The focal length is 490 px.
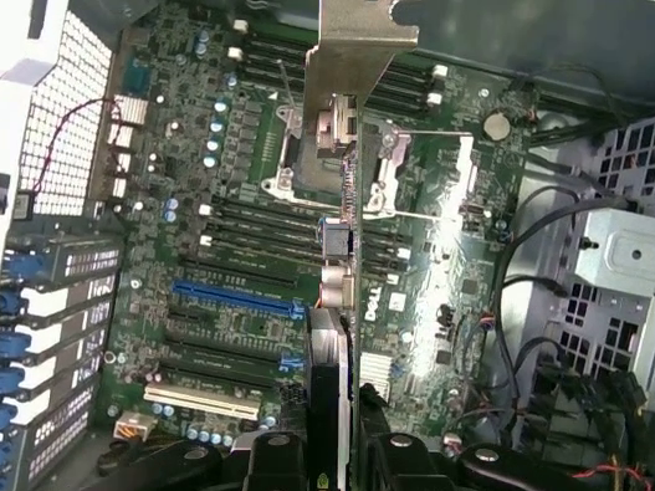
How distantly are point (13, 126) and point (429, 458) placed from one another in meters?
0.22

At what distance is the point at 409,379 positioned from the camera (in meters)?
0.38

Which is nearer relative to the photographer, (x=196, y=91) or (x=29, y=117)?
(x=29, y=117)

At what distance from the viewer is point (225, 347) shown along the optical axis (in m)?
0.37

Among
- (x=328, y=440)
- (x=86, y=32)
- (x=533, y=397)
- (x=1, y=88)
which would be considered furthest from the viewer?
(x=533, y=397)

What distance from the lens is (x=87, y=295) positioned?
1.018 ft

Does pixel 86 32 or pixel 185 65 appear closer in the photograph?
pixel 86 32

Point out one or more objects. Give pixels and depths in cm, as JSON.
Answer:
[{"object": "motherboard", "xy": [221, 198], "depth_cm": 35.7}]

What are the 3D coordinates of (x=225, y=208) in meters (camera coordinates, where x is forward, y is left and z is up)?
(0.362, 0.076, 0.028)

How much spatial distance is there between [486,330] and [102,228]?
29.5 cm

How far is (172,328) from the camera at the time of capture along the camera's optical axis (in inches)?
14.42

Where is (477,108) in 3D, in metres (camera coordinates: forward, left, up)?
(0.375, -0.113, 0.103)

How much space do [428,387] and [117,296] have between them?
0.25m

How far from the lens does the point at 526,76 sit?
0.37m

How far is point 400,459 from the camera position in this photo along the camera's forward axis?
0.10m

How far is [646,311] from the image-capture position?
1.015ft

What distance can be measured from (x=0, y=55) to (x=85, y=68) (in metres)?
0.14

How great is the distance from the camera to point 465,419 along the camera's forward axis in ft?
1.26
